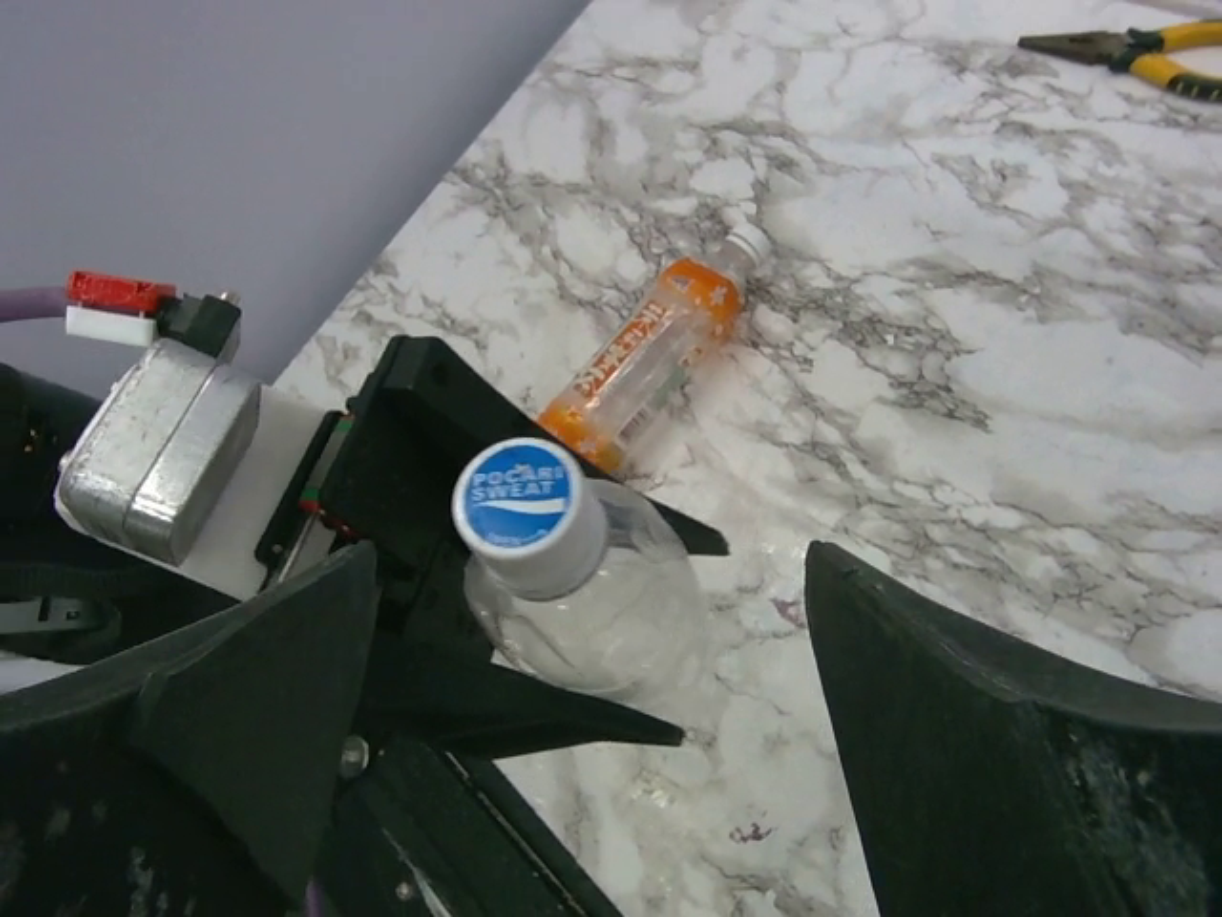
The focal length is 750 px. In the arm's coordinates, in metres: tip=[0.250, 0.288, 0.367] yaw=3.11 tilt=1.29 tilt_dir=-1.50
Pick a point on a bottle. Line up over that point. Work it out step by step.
Bottle: at (583, 591)
Spot straight below the gripper: (691, 629)
Offset right in the picture ≈ -0.016 m
Offset up in the picture ≈ 0.003 m
Picture right, in the arm's axes = (cos(yaw), sin(yaw)) = (cos(3.11), sin(3.11)) = (-1.000, 0.032)
Picture up, in the arm's axes = (-sin(yaw), cos(yaw)) = (-0.032, -1.000)
Move = offset right * picture right + offset up * picture up = -0.016 * (-1.000, 0.032) + 0.003 * (-0.032, -1.000) = (0.016, -0.004) m
Target = tip + move = (0.250, 0.288) + (0.016, -0.004) = (0.266, 0.284) m
Distance to move = sqrt(0.016^2 + (-0.004)^2) = 0.016 m
Lined up before the move (within 0.02 m)? 0.016 < 0.02, so yes
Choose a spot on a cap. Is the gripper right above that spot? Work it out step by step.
Cap: at (527, 511)
Spot straight below the gripper: (691, 629)
Offset right in the picture ≈ -0.015 m
Offset up in the picture ≈ 0.014 m
Picture right, in the arm's axes = (cos(yaw), sin(yaw)) = (cos(3.11), sin(3.11)) = (-1.000, 0.032)
Picture up, in the arm's axes = (-sin(yaw), cos(yaw)) = (-0.032, -1.000)
Move = offset right * picture right + offset up * picture up = -0.015 * (-1.000, 0.032) + 0.014 * (-0.032, -1.000) = (0.015, -0.014) m
Target = tip + move = (0.250, 0.288) + (0.015, -0.014) = (0.265, 0.274) m
Distance to move = sqrt(0.015^2 + (-0.014)^2) = 0.021 m
Lined up (within 0.02 m)? 0.021 >= 0.02, so no
